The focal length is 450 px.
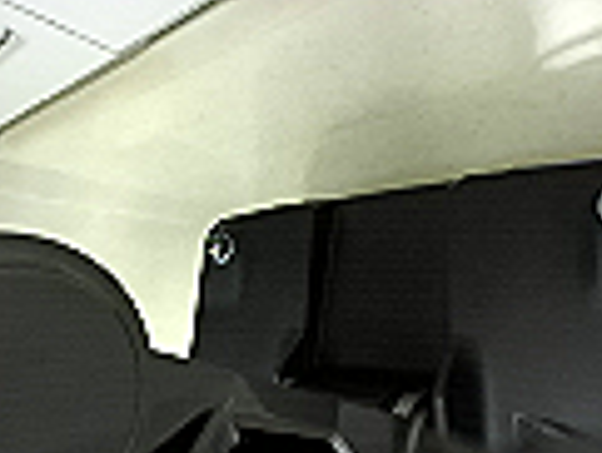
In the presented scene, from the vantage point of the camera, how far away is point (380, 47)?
921 mm

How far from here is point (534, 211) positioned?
1.474 ft

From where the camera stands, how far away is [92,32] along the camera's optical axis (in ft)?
4.235

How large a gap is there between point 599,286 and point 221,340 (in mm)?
497

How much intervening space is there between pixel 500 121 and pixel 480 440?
549mm

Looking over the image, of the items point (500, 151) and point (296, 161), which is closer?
point (500, 151)

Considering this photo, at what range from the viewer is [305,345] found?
59.1cm

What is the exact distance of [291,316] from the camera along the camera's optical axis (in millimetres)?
610

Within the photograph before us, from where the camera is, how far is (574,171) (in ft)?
1.426

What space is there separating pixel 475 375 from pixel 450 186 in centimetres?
22.9

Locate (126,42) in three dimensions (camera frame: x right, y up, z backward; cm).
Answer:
(-51.3, 54.5, -133.8)

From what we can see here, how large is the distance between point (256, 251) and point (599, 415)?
1.509 ft

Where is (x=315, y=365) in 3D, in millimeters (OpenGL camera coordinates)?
(20, -184, -591)

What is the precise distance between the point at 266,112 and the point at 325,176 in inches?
9.97

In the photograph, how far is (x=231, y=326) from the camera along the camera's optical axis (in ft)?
2.224

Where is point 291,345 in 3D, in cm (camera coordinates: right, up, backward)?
(-1.3, -15.9, -59.6)

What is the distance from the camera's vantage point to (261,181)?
41.98 inches

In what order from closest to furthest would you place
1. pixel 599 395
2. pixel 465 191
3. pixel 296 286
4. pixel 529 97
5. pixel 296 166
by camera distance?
pixel 599 395 < pixel 465 191 < pixel 296 286 < pixel 529 97 < pixel 296 166

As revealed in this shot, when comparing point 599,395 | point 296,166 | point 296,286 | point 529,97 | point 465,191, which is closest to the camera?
point 599,395

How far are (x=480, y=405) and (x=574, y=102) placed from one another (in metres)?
0.534

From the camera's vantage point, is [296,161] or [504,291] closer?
[504,291]

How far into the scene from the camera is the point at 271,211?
69.0 cm
